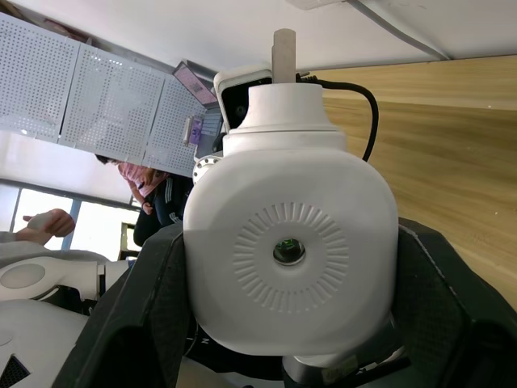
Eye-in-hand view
Side to side, the width of the heater is about 5.1 centimeters.
The estimated length of the heater is 9.6 centimeters.
From the viewpoint of this photo, the heater is 8.4 centimeters away.
